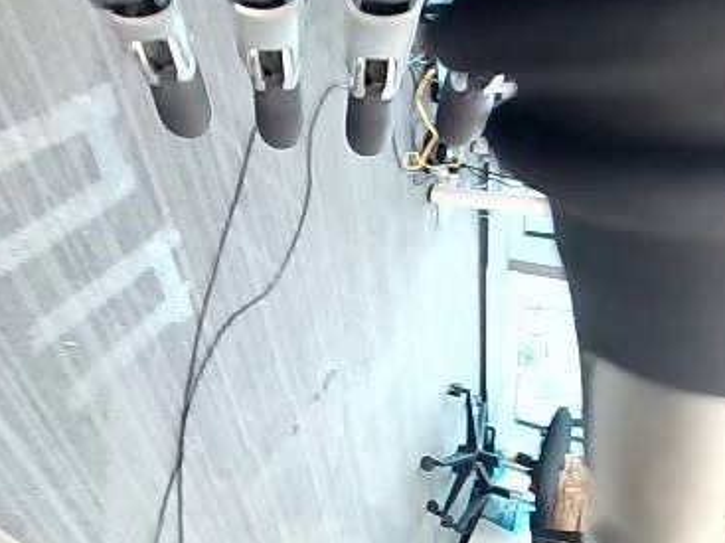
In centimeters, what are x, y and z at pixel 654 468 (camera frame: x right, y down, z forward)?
(5.3, 3.5, 11.3)

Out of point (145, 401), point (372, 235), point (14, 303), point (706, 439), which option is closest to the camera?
point (706, 439)

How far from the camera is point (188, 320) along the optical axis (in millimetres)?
1052

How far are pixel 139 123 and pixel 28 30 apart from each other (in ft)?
0.650

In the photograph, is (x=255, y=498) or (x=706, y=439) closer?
(x=706, y=439)

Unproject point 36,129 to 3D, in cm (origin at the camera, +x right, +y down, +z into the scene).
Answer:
(-40.3, -17.8, 72.7)

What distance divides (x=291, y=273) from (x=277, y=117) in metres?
1.119

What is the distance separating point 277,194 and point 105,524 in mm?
640

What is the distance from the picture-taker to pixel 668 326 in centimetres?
8.9

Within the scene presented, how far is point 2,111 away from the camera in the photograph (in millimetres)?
684

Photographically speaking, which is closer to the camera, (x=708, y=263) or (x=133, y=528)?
(x=708, y=263)

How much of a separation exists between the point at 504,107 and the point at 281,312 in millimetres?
1236

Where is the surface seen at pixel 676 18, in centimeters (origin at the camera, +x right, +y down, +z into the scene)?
(3.2, -2.6, 5.8)

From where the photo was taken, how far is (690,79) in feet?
0.202

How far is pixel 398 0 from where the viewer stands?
0.460 feet

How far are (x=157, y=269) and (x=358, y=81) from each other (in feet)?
2.776

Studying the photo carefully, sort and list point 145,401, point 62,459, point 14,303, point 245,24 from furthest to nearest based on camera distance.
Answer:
point 145,401 → point 62,459 → point 14,303 → point 245,24

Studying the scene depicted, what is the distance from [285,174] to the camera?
1.216 metres

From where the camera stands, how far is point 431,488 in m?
2.693

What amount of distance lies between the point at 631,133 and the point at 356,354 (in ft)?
5.429

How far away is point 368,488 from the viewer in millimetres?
2006

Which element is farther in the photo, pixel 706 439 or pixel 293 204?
pixel 293 204

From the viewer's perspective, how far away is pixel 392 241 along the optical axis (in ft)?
5.776
